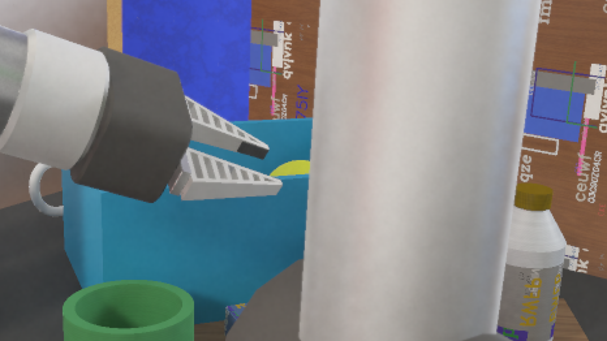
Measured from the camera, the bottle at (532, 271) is 0.673 m away.
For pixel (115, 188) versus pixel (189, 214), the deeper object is pixel (189, 214).
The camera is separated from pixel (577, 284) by 0.854 m.
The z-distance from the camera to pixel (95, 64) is 0.478 m.
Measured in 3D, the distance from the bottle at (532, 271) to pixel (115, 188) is 0.335 m.
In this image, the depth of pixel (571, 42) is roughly 1.071 m.
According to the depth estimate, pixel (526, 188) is 0.687 m from the camera.
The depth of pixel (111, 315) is 0.691 m.
